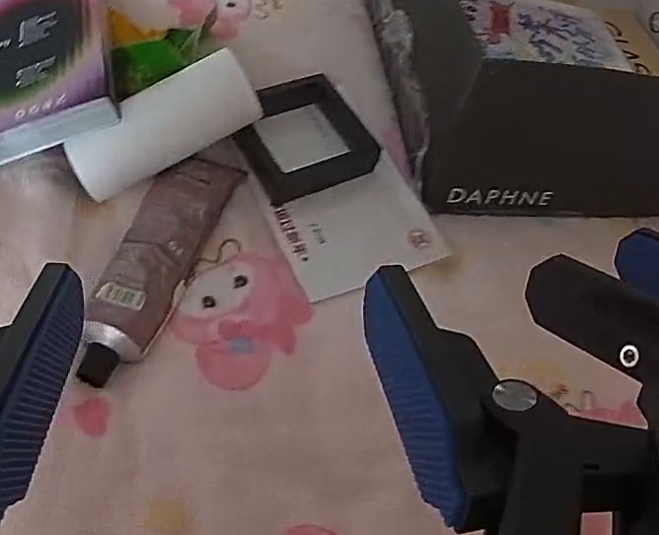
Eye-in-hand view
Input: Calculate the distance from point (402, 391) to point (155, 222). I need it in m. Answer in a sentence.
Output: The estimated distance from point (155, 222) to point (402, 391) is 0.210 m.
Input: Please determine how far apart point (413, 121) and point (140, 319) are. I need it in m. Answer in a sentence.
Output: Taking depth into account, point (413, 121) and point (140, 319) are 0.205 m apart.
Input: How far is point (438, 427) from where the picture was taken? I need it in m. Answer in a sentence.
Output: In this image, the depth of point (438, 427) is roughly 0.082 m.
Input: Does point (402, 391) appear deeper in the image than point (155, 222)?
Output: No.
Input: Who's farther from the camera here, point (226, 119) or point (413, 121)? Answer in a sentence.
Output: Between point (226, 119) and point (413, 121), the object deeper in the scene is point (413, 121).
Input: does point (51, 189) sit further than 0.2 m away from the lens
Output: Yes.
